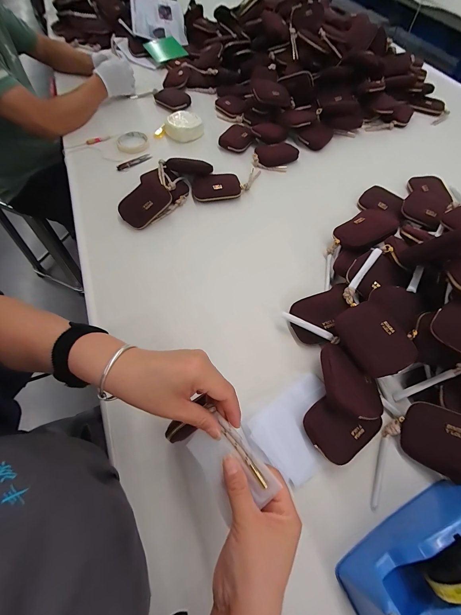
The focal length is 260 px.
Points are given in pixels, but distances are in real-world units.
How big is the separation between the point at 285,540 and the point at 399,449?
0.28 metres

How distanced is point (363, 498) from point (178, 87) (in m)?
1.23

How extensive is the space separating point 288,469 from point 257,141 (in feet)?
2.72

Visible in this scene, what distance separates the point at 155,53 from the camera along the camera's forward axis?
107.0cm

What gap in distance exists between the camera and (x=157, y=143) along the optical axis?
2.515 ft

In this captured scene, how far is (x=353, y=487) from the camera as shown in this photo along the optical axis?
1.239 ft

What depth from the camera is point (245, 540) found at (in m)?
0.22

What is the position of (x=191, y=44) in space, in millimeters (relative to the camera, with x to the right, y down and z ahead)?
(-160, -1076, 1080)

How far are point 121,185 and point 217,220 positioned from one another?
0.982 feet

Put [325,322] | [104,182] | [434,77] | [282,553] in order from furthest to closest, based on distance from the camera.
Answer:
[434,77] → [104,182] → [325,322] → [282,553]

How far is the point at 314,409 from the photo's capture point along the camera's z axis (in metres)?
0.40

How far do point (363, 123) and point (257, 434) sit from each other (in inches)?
39.44

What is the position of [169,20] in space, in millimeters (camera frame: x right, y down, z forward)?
(-265, -1238, 1139)

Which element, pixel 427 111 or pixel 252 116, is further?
pixel 427 111

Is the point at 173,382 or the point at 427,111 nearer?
the point at 173,382

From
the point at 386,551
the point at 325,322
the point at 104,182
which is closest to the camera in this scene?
the point at 386,551

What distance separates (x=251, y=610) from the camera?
7.74 inches

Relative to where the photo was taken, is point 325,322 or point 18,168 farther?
point 18,168

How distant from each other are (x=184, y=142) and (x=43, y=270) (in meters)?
1.20

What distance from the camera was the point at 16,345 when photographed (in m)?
0.29

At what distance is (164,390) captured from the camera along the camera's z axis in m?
0.24

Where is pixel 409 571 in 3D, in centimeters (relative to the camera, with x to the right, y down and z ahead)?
(21.4, 31.4, 31.4)

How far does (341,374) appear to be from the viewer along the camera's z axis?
16.18 inches
